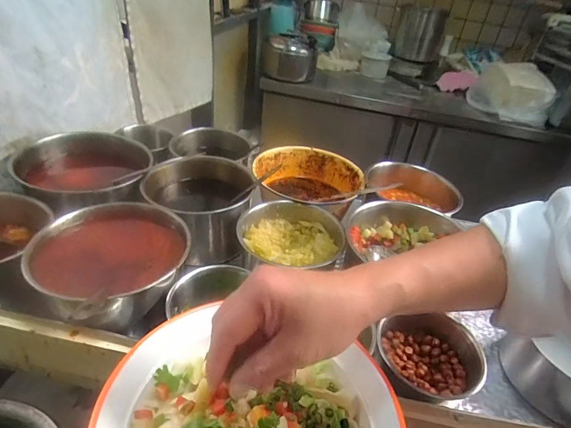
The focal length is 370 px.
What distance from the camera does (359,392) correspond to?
1.044ft

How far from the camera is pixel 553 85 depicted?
1343mm

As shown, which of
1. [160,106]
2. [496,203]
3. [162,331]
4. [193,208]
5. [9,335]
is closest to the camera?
[162,331]

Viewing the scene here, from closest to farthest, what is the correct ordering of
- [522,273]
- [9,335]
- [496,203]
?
[522,273]
[9,335]
[496,203]

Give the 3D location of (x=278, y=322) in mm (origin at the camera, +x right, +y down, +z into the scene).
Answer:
(-4, 66, 227)

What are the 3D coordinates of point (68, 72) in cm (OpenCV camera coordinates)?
(-37.0, -24.2, 64.5)

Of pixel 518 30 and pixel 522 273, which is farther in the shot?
pixel 518 30

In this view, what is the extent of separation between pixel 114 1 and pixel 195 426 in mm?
811

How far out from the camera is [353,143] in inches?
68.66

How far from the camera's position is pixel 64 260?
1.381ft

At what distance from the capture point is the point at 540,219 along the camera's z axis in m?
0.302

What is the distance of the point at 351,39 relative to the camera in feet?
6.174

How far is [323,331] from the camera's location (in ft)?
0.739

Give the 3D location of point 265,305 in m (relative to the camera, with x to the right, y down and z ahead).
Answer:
(-0.012, 0.056, 0.227)

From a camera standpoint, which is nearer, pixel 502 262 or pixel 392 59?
pixel 502 262

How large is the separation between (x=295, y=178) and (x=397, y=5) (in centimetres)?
142.3

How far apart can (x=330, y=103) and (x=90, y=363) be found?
4.510ft

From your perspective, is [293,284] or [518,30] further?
[518,30]

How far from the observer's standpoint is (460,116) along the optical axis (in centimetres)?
150.5

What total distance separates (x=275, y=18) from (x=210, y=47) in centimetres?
72.7

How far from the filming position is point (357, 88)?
5.160 feet

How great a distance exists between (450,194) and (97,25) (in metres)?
0.740

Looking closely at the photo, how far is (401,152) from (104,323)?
60.34 inches
